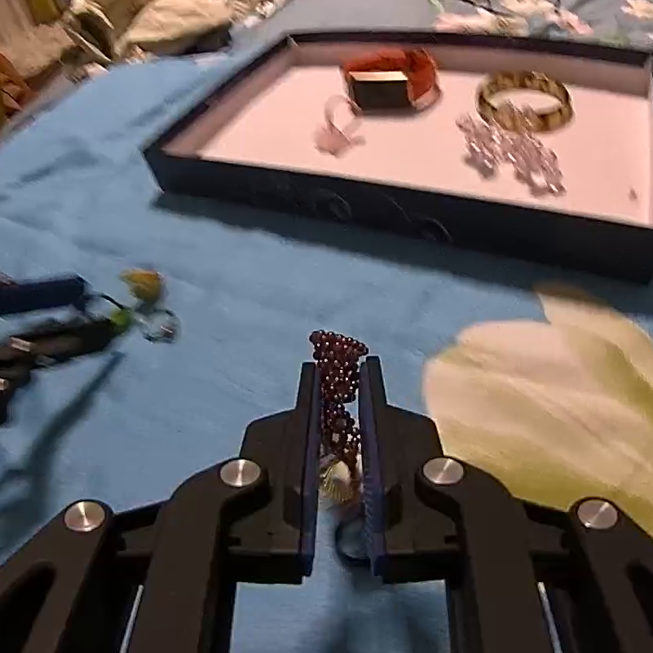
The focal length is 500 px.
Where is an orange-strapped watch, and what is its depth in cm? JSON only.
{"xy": [398, 78], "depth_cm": 30.6}
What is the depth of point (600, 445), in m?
0.144
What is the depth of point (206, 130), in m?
0.345
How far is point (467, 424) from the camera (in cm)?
16.5
